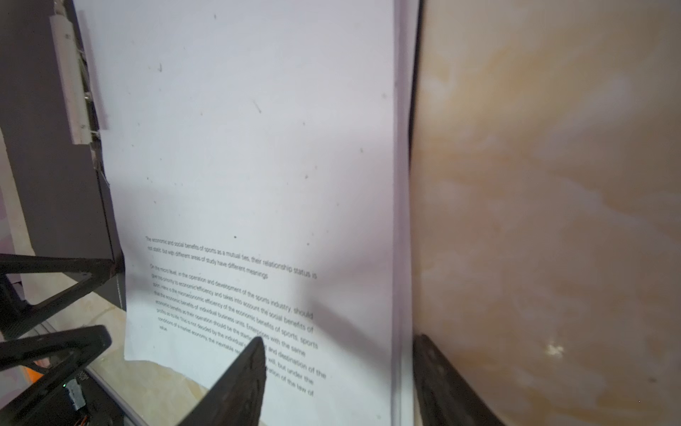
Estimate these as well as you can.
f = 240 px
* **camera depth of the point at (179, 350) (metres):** 0.17
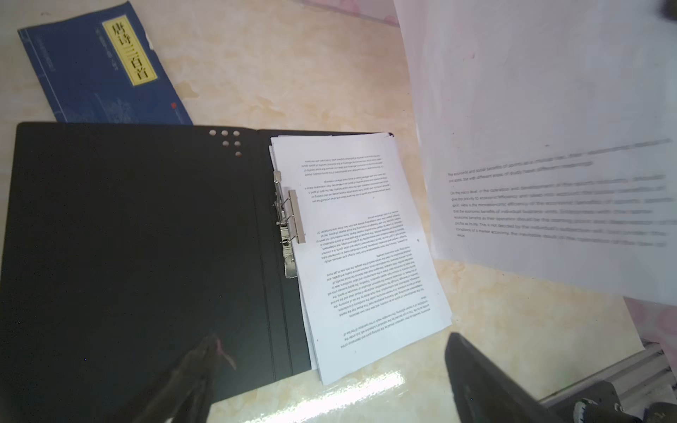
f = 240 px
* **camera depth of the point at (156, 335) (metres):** 0.24
